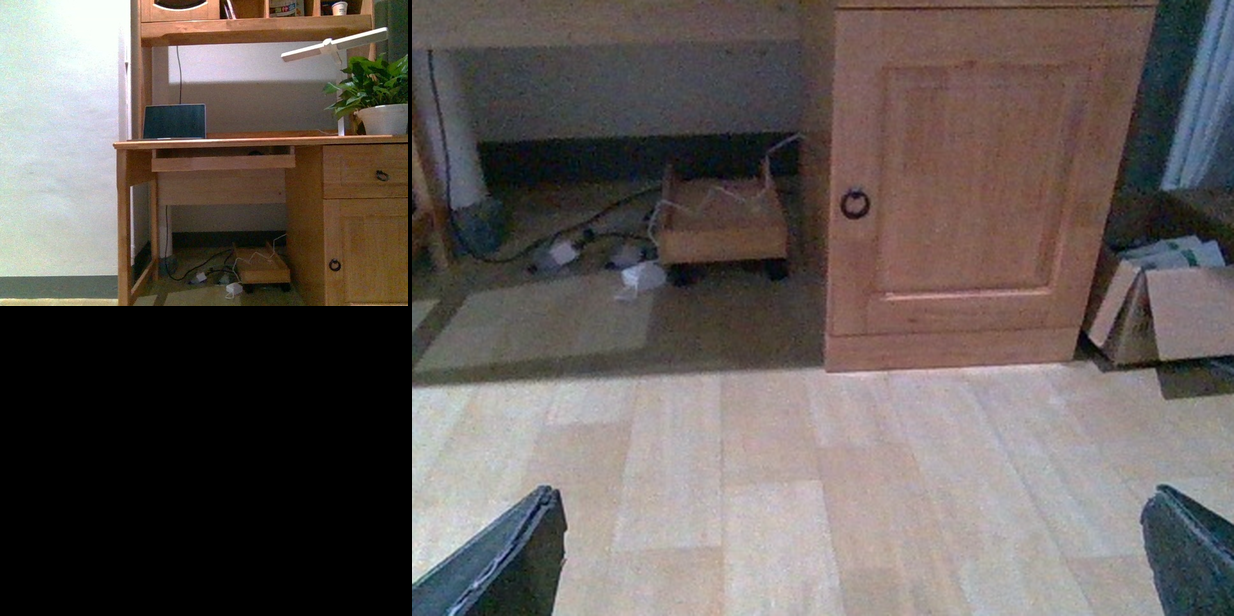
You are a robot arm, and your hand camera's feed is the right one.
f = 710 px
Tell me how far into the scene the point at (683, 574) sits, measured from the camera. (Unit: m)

~0.757 metres

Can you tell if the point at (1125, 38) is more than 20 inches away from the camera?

yes

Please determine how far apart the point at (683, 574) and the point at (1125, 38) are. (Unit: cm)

~86.2 centimetres

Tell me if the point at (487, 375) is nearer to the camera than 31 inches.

no

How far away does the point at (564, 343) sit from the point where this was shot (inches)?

~46.8 inches

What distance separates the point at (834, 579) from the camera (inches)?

~29.7 inches

